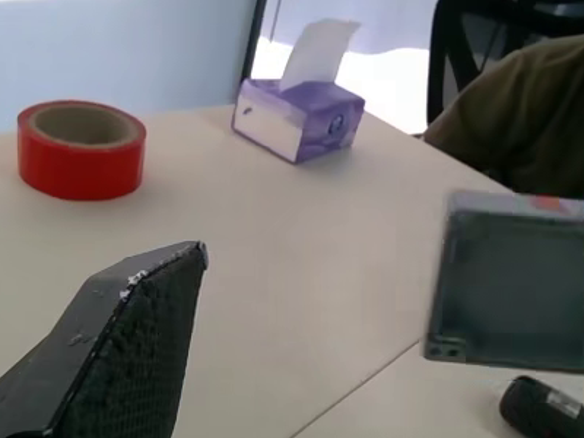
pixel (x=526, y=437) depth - 34.5 centimeters
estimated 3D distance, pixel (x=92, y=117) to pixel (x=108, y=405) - 52.1 centimeters
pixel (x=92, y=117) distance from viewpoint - 54.8 centimeters
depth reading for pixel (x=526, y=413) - 33.4 centimeters
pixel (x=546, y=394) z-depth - 33.7 centimeters
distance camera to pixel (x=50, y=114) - 52.6 centimeters
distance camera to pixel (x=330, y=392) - 36.5 centimeters
